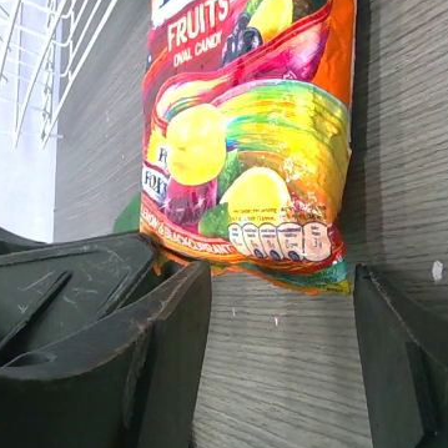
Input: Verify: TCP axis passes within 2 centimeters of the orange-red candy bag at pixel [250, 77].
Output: No.
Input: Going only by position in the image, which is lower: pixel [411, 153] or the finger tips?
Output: In the image, the finger tips appear lower than pixel [411, 153].
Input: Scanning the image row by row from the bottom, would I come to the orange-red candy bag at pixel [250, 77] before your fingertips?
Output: No.
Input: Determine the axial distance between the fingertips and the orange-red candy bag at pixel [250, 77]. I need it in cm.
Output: About 4.9 centimeters, forward only.
